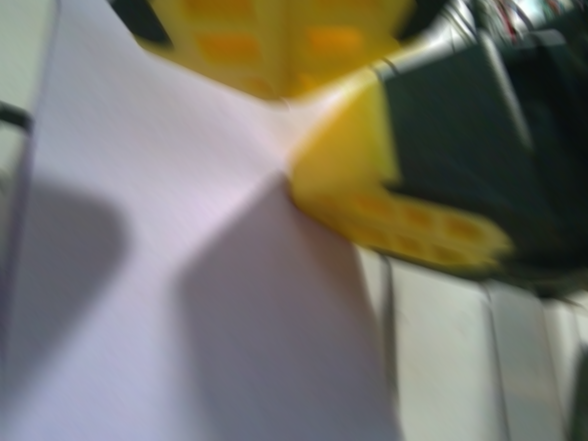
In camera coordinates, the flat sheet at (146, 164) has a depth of 3.4 inches.
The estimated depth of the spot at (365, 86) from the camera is 3.9 inches.
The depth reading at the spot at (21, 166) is 2.7 inches.
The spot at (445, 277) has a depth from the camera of 7.0 inches.
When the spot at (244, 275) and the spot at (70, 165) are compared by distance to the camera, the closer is the spot at (70, 165).
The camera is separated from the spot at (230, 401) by 3.4 inches.
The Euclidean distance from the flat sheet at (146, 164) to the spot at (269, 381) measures 2.5 inches.
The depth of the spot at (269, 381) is 3.8 inches.
